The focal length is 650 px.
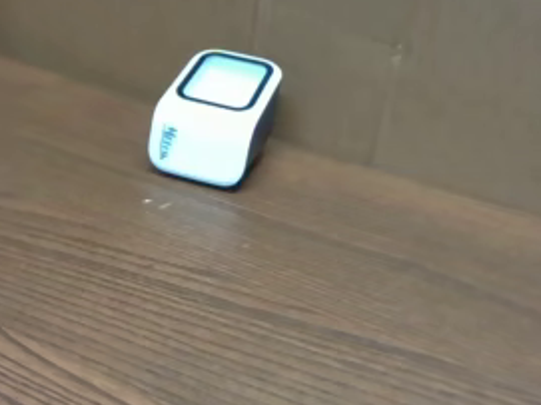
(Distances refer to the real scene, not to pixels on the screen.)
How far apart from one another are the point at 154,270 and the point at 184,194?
0.382 ft

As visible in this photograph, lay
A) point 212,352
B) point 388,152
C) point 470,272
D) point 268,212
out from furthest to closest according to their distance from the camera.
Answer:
point 388,152
point 268,212
point 470,272
point 212,352

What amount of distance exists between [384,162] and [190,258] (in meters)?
0.27

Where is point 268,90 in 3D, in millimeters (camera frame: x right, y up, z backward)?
(-2, 100, -572)

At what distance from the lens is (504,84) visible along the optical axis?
0.57m

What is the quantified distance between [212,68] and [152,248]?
7.97 inches

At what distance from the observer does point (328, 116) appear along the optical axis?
2.153 ft

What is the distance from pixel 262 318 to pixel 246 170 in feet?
0.58

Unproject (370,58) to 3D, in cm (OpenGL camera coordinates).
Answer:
(9.6, 13.8, -61.5)

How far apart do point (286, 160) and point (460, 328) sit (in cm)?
26.3

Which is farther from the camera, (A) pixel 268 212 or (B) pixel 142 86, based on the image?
(B) pixel 142 86

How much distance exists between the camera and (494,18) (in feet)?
1.82

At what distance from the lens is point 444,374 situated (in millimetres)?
391

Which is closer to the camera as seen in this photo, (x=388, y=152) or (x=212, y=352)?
(x=212, y=352)

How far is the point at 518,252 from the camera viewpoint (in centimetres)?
53.7

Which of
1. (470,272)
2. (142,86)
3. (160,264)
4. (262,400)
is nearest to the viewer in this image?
(262,400)

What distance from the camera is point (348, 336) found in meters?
0.41

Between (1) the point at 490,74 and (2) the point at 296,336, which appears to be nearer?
(2) the point at 296,336

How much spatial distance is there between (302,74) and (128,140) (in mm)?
185

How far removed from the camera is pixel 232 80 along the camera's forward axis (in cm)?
58.2

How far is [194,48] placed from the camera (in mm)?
693

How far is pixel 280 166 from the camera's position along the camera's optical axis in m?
0.62

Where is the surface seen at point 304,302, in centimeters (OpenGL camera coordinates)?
(2.3, -6.6, -43.5)
